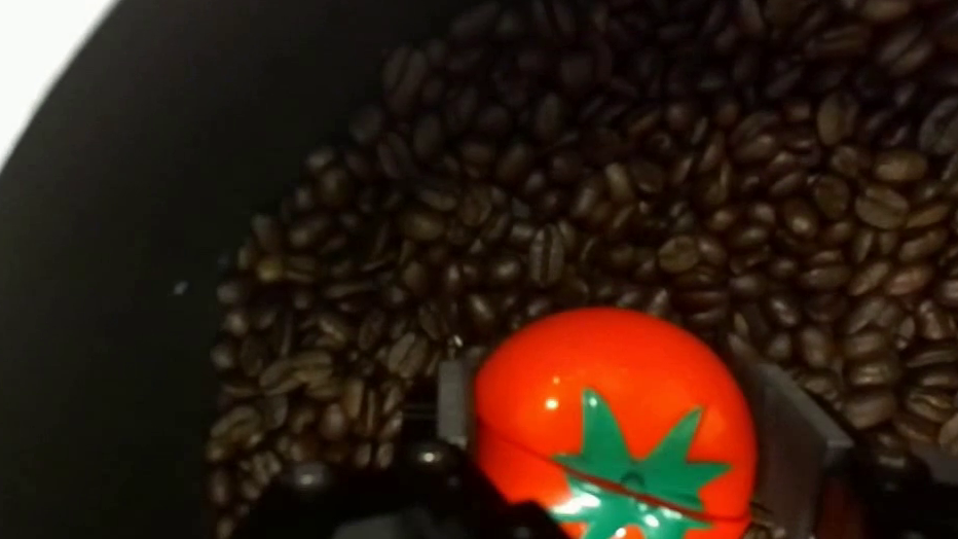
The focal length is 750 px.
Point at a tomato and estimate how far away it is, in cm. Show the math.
Position in the image: (616, 432)
Edge pixels: (503, 343), (745, 525)
Size in the image = sqrt((745 - 503)^2 + (525 - 343)^2) = 303 px
True size ≈ 5.9 cm
Distance = focal length * true size / size in the image = 750 * 5.9 / 303 = 14.6 cm
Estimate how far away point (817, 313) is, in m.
0.17
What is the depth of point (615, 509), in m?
0.14
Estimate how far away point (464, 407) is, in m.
0.14
